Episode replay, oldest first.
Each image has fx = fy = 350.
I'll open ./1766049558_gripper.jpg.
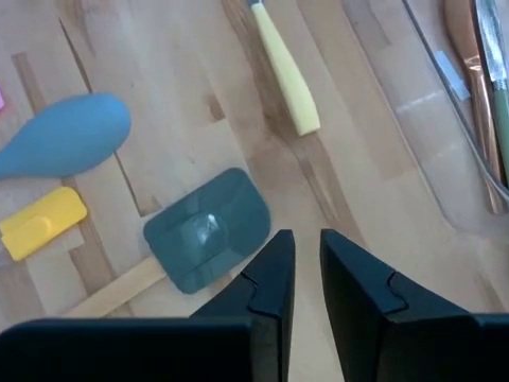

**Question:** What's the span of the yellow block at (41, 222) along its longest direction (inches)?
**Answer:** 2.4 inches

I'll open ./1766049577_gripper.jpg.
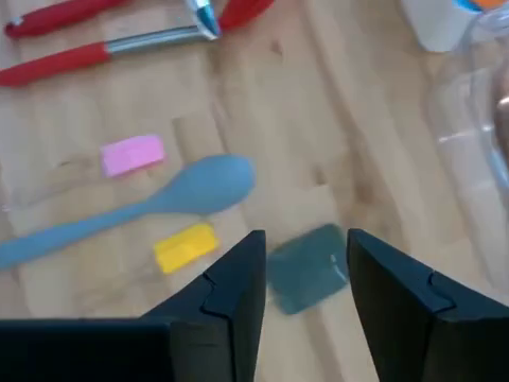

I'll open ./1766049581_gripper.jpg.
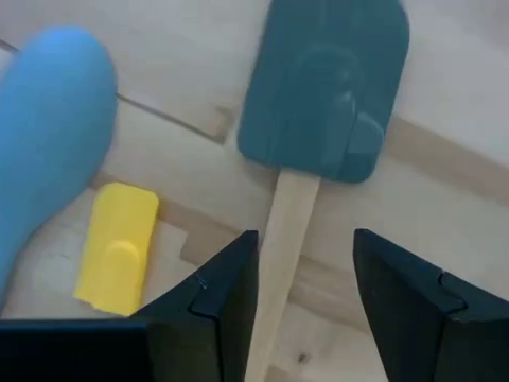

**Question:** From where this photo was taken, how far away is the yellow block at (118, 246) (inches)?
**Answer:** 6.1 inches

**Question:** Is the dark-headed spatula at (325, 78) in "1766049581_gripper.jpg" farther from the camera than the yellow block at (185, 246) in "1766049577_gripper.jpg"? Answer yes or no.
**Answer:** no

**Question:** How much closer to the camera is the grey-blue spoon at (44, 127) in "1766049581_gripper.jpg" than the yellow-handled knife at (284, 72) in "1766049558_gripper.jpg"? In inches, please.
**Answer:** 4.1 inches

